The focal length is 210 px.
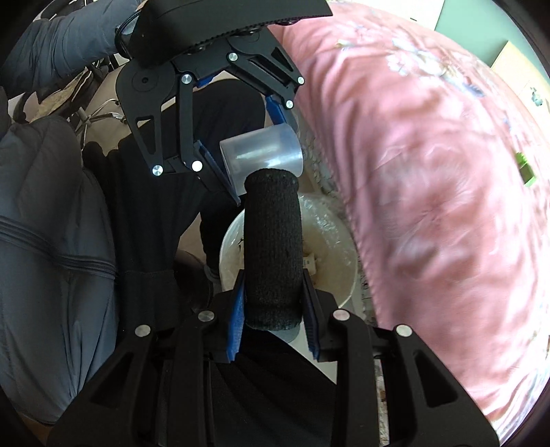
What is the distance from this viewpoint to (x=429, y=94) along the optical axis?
0.573 feet

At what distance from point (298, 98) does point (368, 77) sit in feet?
0.489

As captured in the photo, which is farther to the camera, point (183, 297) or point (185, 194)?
point (185, 194)

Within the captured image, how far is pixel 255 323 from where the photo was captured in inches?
3.70

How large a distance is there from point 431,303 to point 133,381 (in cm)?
23.2

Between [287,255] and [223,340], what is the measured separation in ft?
0.162

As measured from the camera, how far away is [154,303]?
19.4cm

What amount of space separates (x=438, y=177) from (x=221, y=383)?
1.007ft

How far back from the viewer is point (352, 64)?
0.216m

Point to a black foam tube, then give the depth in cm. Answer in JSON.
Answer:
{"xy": [273, 251], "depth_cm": 9.9}

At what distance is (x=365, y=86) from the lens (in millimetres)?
203

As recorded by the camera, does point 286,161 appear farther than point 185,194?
No

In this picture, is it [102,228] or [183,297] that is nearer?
[102,228]

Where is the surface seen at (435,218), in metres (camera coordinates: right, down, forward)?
(0.155, -0.007, 0.156)

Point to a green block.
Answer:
[524, 168]

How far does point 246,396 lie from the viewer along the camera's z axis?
17.0 centimetres

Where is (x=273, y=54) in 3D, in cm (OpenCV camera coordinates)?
(0.0, -14.2, 13.3)

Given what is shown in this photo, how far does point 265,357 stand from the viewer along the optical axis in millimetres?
254

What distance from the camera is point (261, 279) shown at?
0.318 feet
